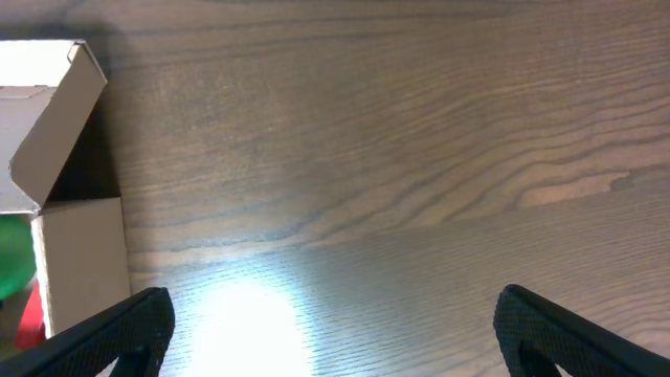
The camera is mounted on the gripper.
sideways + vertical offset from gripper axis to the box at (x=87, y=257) 8 inches left; 4 inches down
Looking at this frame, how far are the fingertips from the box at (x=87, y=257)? Approximately 11 inches
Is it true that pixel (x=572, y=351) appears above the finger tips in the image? No
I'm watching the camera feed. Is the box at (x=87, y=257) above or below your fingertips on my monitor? Above
